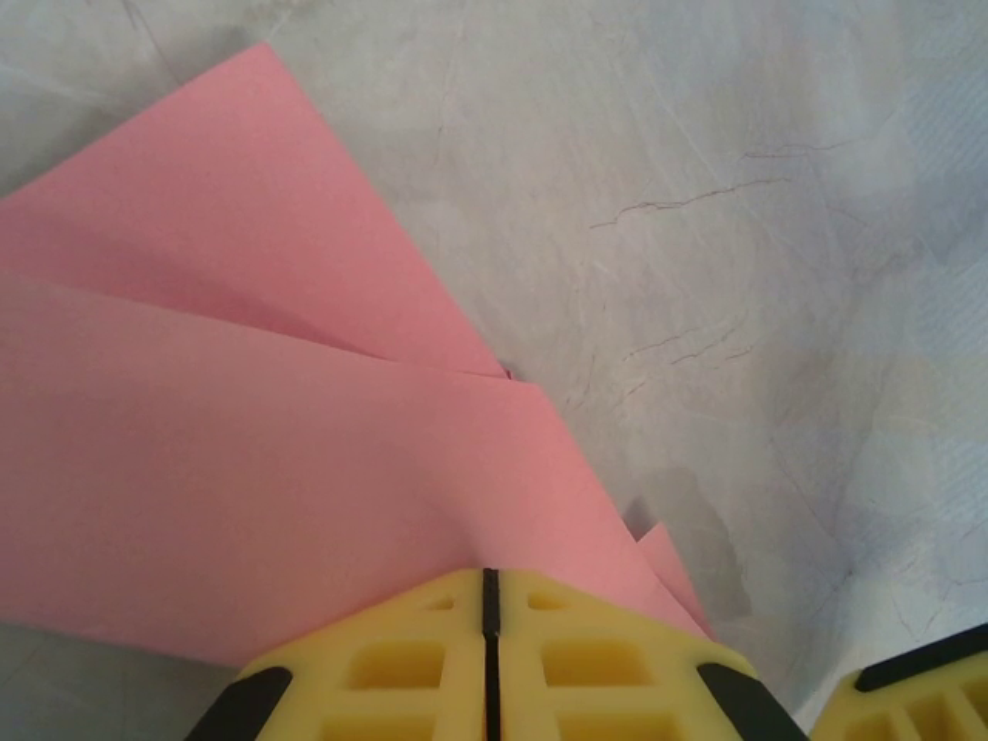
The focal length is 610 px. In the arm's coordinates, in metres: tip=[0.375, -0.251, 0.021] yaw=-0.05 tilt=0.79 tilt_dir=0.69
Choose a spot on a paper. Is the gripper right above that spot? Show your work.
Paper: at (232, 463)
Where the gripper would land: (478, 596)
Error right in the picture ≈ -0.037 m
Error up in the picture ≈ 0.023 m
Picture right, in the arm's axes = (cos(yaw), sin(yaw)) = (cos(-0.05), sin(-0.05)) = (0.999, -0.050)
Picture up, in the arm's axes = (-sin(yaw), cos(yaw)) = (0.050, 0.999)
Move = error right · picture right + error up · picture up = -0.037 · (0.999, -0.050) + 0.023 · (0.050, 0.999) = (-0.036, 0.025) m
Target = tip + move = (0.375, -0.251) + (-0.036, 0.025) = (0.339, -0.226) m
Length of the move = √((-0.036)² + 0.025²) = 0.044 m
Lined up (within 0.02 m)? 0.044 ≥ 0.02, so no
